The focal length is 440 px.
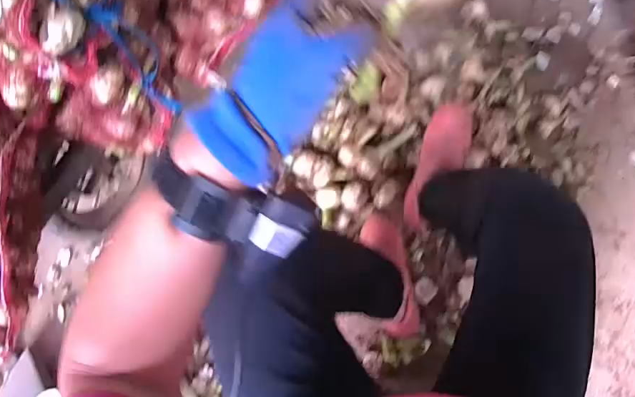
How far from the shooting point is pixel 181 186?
0.831 ft

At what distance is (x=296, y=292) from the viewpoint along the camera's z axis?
0.486 meters

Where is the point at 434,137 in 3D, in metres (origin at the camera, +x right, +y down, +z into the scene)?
(0.199, -0.105, 0.731)

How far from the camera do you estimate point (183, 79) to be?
64.6 cm

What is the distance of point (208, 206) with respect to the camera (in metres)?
0.254

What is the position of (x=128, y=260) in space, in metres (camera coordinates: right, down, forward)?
(-0.117, 0.036, 0.248)

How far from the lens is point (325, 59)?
0.233 metres

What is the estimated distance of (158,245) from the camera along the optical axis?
0.817 feet

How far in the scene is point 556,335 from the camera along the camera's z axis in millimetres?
398

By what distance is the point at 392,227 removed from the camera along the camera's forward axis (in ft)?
2.649

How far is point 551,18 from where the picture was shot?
92.4 cm

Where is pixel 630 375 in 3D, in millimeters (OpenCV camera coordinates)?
(548, 338, 603)
